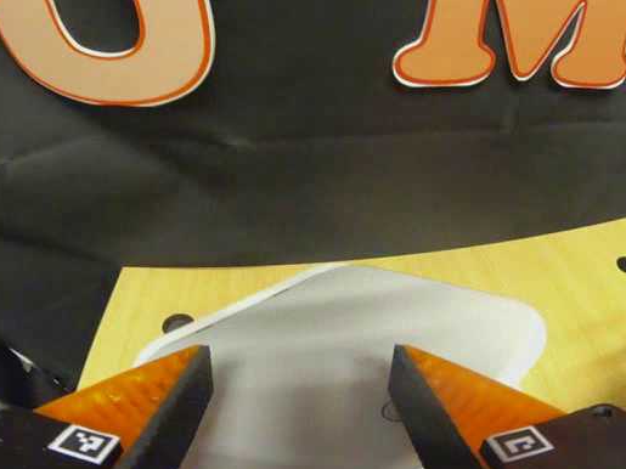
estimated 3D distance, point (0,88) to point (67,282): 15.4 inches
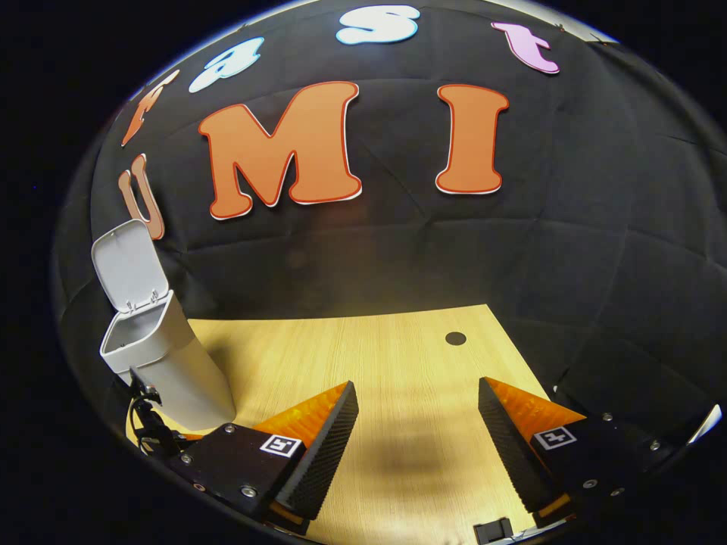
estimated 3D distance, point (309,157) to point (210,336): 22.9 inches
